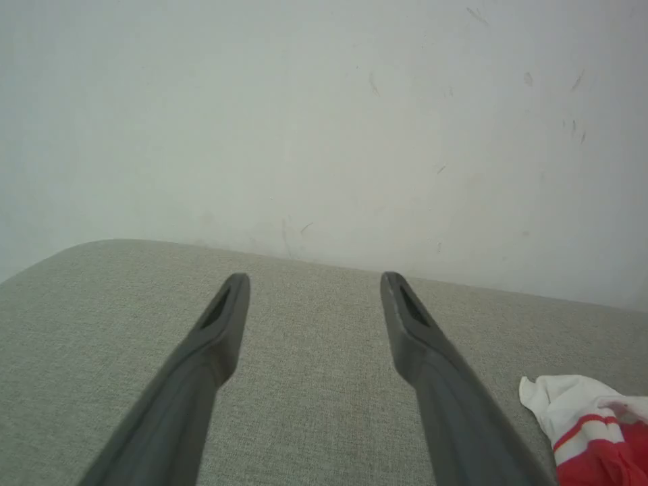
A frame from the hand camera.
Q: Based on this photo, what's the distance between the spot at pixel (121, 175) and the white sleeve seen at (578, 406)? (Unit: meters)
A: My estimate is 0.678 meters.
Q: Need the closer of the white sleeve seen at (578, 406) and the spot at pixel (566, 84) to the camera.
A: The nearer one is the white sleeve seen at (578, 406).
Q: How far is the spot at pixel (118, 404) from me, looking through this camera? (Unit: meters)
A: Close to 0.226 meters.
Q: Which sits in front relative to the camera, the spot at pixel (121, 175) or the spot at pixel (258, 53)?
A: The closer one is the spot at pixel (258, 53).
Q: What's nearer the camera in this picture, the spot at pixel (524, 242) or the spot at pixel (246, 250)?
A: The spot at pixel (524, 242), it seems.
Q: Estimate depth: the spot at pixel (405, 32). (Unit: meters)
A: Roughly 0.422 meters.
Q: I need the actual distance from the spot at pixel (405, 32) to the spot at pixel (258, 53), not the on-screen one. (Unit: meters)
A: ~0.202 meters
